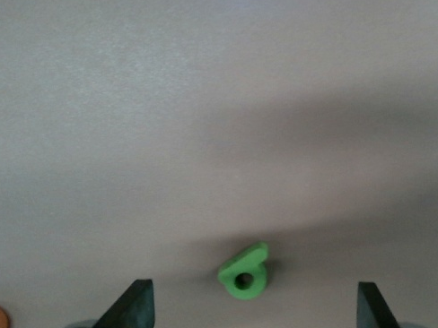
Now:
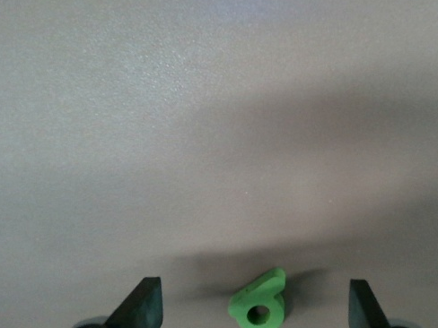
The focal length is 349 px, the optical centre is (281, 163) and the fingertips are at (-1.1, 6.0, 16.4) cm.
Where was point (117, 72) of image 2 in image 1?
[128, 70]
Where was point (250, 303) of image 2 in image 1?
[237, 271]
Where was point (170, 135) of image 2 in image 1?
[173, 126]
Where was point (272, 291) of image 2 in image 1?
[256, 261]
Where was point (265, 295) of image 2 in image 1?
[250, 264]
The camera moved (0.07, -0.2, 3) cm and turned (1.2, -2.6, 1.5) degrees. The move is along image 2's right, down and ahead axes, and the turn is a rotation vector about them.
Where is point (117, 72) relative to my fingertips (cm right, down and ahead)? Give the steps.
Same point in image 1: (128, 70)
Lens distortion: small
Without the rotation = (128, 70) rotated by (-1.2, 2.6, -1.5) degrees = (145, 83)
Parallax in x = 145 - 117 = 28 px
Pixels from centre = 145 - 281 = -136 px
Depth = (focal length * move right - pixels from centre * move ahead) / parallax = (349 * 0.07 - (-136) * 3) / 28 = (24.43 - (-408)) / 28 = 432.43 / 28 = 15.4 cm
Right of the camera = (x - centre x) * depth / focal length = (117 - 281) * 15.4 / 349 = -7.2 cm
Down from the camera = (y - centre y) * depth / focal length = (72 - 163) * 15.4 / 349 = -4.0 cm
Offset = (right, down, depth) - fingertips = (-7.2, -4.0, 15.4) - (-1.1, 6.0, 16.4) = (-6.1, -10.0, -1.0) cm
Between the fingers? no
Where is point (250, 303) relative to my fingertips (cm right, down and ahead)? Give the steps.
Same point in image 1: (237, 271)
Lens distortion: small
Without the rotation = (237, 271) rotated by (-1.2, 2.6, -1.5) degrees = (256, 279)
Parallax in y = 279 - 303 = -24 px
Pixels from centre = 279 - 163 = 116 px
Depth = (focal length * move down - pixels from centre * move ahead) / parallax = (349 * (-0.2) - 116 * 3) / (-24) = (-69.8 - 348) / (-24) = -417.8 / (-24) = 17.4 cm
Right of the camera = (x - centre x) * depth / focal length = (250 - 281) * 17.4 / 349 = -1.5 cm
Down from the camera = (y - centre y) * depth / focal length = (303 - 163) * 17.4 / 349 = 7.0 cm
Offset = (right, down, depth) - fingertips = (-1.5, 7.0, 17.4) - (-1.1, 6.0, 16.4) = (-0.4, 1.0, 1.0) cm
Between the fingers? maybe
